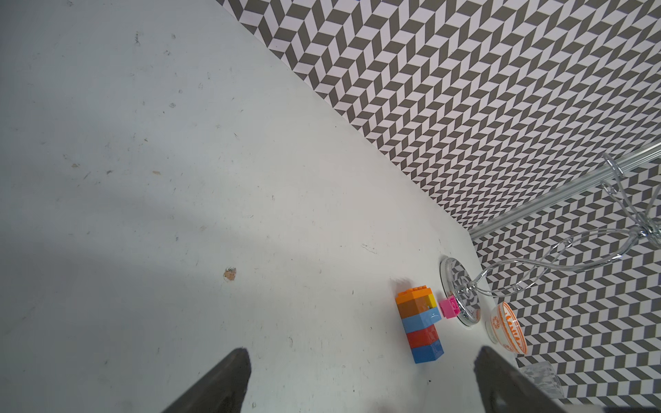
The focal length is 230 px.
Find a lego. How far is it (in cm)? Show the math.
Position in the image: (428, 353)
Edges: (413, 357), (442, 348)
Size in the image = sqrt((442 - 413)^2 + (357 - 348)^2) = 30 px
Physical size ≈ 4.2 cm
Distance from the camera = focal length * physical size / size in the image = 230 * 4.2 / 30 = 32.2 cm
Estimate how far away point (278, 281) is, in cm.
22.7
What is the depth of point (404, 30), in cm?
40.1
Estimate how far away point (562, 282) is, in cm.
71.9
